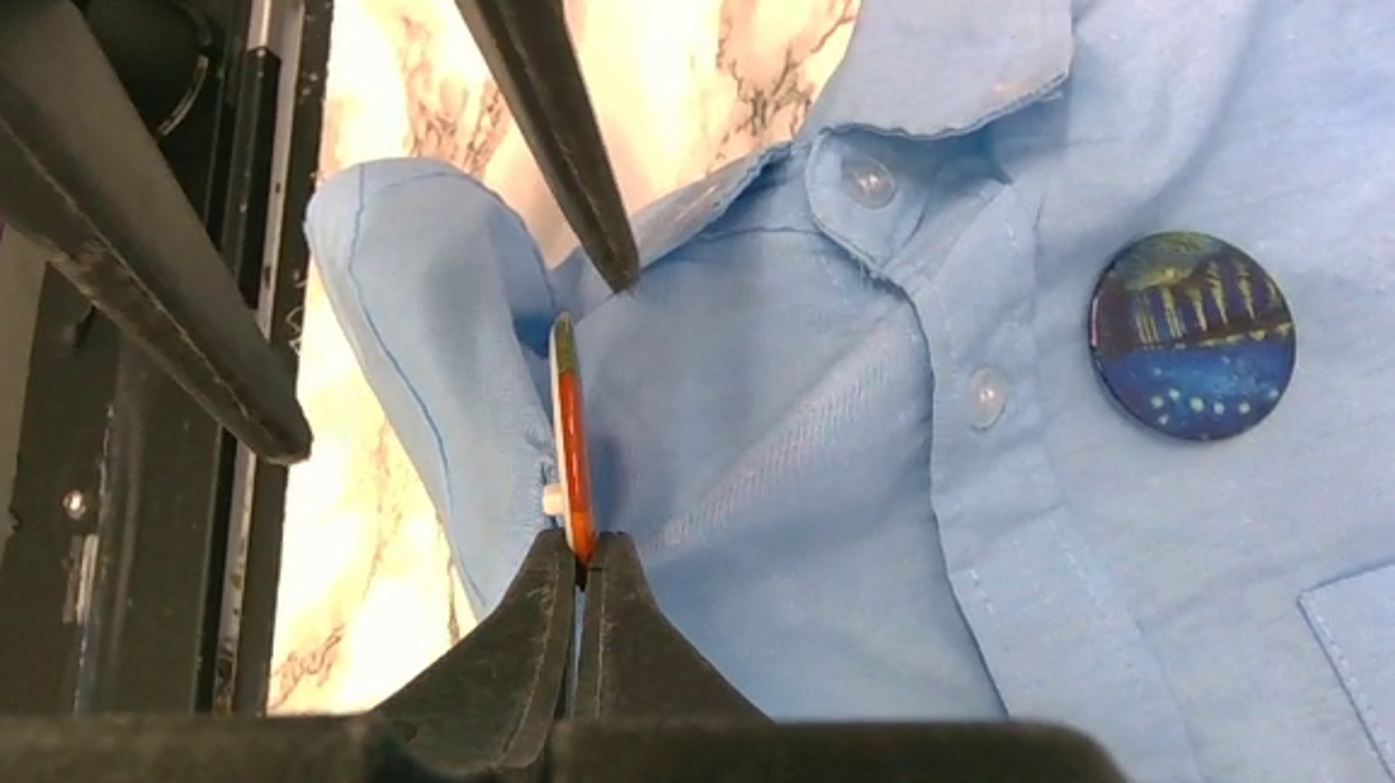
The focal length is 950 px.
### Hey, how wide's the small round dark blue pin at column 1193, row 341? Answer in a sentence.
The estimated width of the small round dark blue pin at column 1193, row 341 is 1.6 inches.

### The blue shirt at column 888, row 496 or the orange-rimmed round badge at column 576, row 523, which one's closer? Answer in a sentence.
The nearer to the camera, of the orange-rimmed round badge at column 576, row 523 and the blue shirt at column 888, row 496, is the orange-rimmed round badge.

